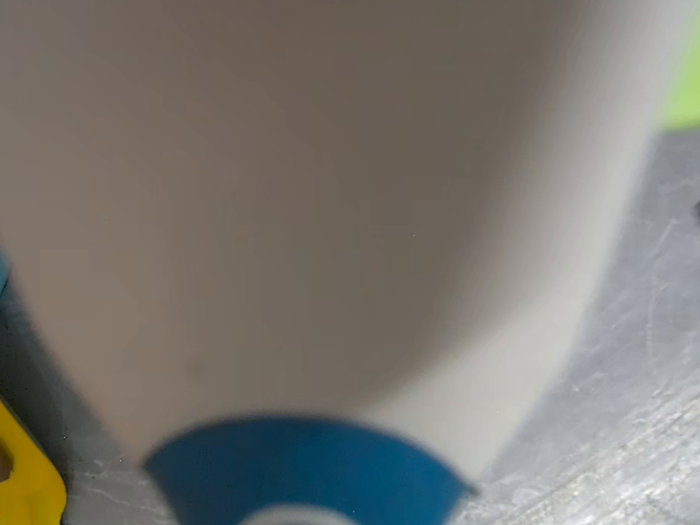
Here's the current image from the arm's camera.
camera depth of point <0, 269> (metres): 0.212
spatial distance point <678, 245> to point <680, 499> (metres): 0.079
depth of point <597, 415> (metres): 0.175
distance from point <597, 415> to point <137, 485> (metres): 0.188
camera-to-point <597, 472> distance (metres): 0.176
